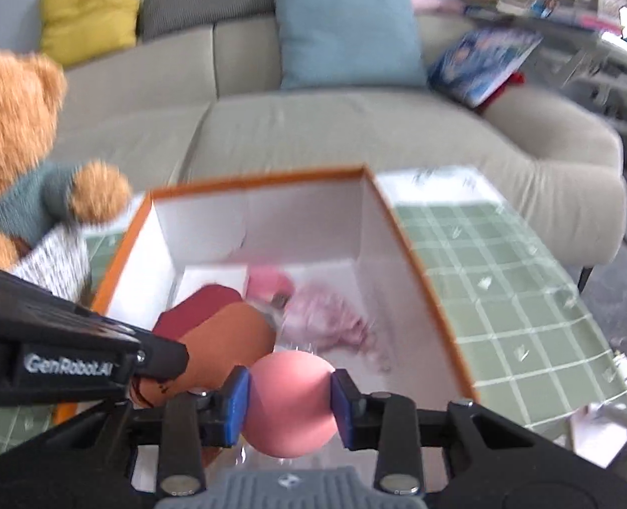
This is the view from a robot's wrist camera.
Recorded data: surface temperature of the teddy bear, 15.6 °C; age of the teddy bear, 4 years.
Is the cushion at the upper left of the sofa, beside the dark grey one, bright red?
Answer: No, that cushion is yellow.
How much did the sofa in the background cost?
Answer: The price of the sofa cannot be determined from the photo.
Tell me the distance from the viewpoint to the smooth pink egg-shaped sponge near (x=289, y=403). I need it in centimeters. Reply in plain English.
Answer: Roughly 12.4 cm from the viewpoint.
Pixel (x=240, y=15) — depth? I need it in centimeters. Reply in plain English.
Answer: That's 105.1 cm.
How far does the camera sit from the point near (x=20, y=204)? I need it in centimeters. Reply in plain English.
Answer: 19.5 cm or so.
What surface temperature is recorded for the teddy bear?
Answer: 15.6 °C
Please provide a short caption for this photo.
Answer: Robotic gripper holding an item above a box
